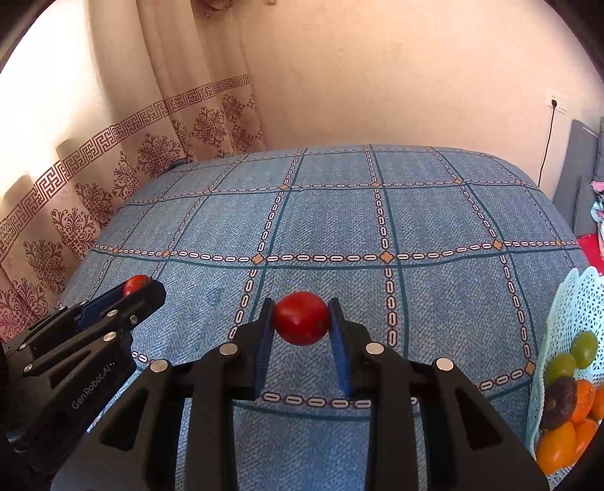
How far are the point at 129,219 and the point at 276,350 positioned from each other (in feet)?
1.208

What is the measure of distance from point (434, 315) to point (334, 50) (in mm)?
984

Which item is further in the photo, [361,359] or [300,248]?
[300,248]

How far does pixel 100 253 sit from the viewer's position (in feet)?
0.923

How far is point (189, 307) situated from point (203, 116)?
2.102 feet

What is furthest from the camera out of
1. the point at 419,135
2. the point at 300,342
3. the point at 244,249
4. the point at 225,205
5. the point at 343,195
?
the point at 419,135

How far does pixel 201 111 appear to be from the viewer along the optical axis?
0.583 metres

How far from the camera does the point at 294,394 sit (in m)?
0.138

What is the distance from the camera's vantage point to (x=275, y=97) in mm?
867

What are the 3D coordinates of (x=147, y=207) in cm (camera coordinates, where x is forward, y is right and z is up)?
(35.7, -28.1, 7.5)

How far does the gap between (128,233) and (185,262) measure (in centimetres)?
17.2

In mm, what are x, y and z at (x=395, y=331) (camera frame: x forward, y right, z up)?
(154, 71, -61)

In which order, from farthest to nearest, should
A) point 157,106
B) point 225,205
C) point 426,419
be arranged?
point 157,106 > point 225,205 > point 426,419

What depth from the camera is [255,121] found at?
91.5cm

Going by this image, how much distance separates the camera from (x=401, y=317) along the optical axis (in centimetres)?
16.0

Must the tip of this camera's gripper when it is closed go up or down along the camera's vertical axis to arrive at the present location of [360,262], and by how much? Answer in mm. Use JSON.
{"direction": "up", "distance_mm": 23}

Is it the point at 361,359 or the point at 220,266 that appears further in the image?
the point at 220,266

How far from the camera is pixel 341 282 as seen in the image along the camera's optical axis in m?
0.197

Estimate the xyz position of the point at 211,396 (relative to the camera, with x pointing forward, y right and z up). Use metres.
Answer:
(0.051, -0.024, -0.041)

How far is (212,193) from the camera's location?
335 mm

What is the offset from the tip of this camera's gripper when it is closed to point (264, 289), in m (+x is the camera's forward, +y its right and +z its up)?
(0.076, -0.033, -0.001)

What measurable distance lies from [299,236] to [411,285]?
121 mm

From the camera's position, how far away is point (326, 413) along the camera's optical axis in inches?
4.90

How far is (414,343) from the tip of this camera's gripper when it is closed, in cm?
9.1

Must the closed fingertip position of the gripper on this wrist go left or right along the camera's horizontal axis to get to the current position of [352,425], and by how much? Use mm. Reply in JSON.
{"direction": "right", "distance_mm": 33}

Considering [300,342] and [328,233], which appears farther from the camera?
[328,233]

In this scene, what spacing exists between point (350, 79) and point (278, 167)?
2.312ft
